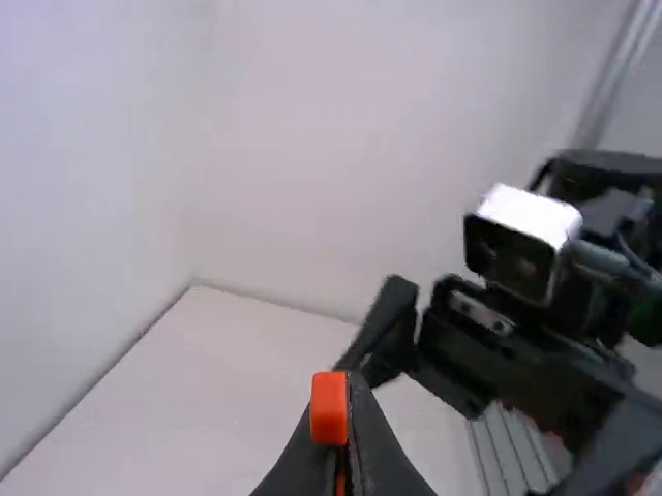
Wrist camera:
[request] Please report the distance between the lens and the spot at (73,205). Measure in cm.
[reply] 55.8 cm
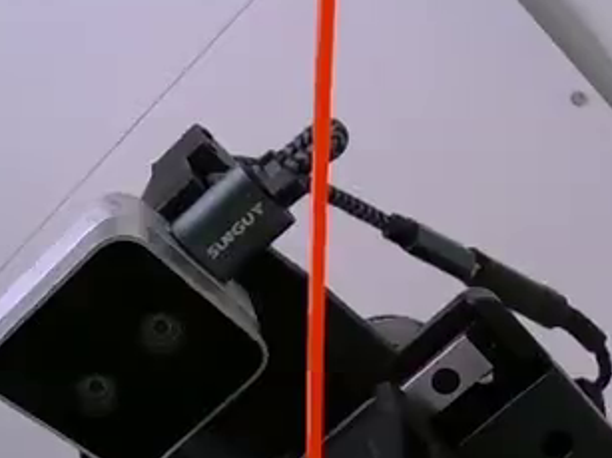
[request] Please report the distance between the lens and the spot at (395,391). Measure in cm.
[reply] 15.3 cm
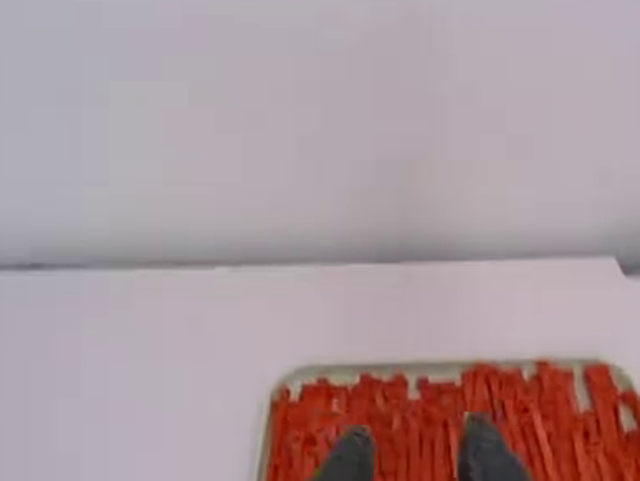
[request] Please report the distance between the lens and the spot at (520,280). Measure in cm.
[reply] 56.0 cm
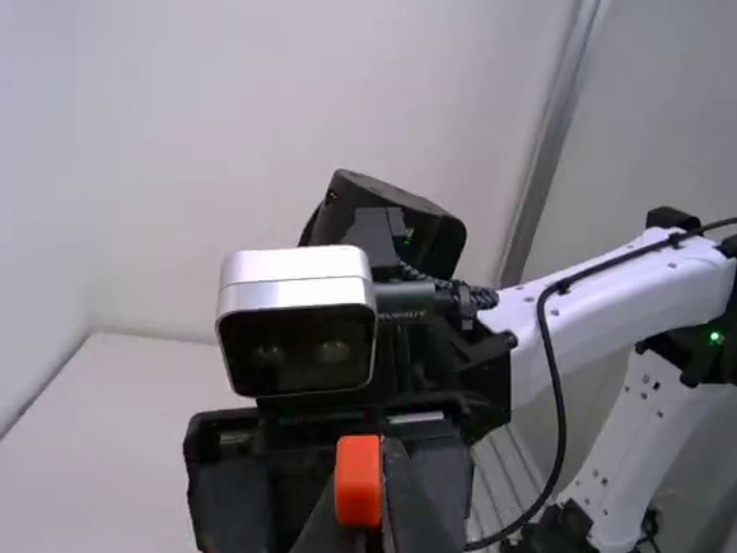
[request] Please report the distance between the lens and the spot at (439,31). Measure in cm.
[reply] 79.9 cm
